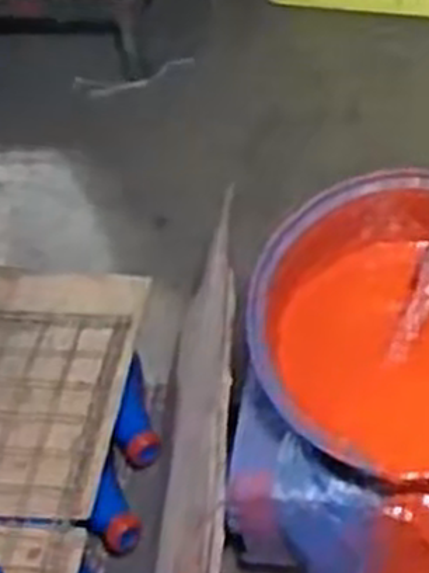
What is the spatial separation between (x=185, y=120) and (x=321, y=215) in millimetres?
710

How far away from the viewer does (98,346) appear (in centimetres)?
105.2

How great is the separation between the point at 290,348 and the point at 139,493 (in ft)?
1.217

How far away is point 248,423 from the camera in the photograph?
76.1 centimetres

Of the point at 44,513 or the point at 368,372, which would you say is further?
the point at 44,513

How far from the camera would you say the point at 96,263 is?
1328 millimetres

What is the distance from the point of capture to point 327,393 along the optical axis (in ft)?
2.343

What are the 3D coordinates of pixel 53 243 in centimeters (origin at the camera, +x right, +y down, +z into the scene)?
(-19.6, -5.4, 134.3)

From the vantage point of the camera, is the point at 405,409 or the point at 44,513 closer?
the point at 405,409

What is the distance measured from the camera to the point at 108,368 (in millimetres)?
1035

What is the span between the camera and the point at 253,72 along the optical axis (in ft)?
4.816

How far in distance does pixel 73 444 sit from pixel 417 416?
37.7 cm

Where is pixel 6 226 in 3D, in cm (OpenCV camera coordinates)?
(-25.7, -7.5, 136.1)

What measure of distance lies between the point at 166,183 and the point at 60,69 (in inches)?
11.04

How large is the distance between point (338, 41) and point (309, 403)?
2.997 feet

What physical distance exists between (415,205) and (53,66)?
869 mm

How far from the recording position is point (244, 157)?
1.358m

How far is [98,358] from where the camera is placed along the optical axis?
1.042 m

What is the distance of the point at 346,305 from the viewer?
2.414 ft

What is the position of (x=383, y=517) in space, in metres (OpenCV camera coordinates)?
(0.107, 0.144, 0.698)
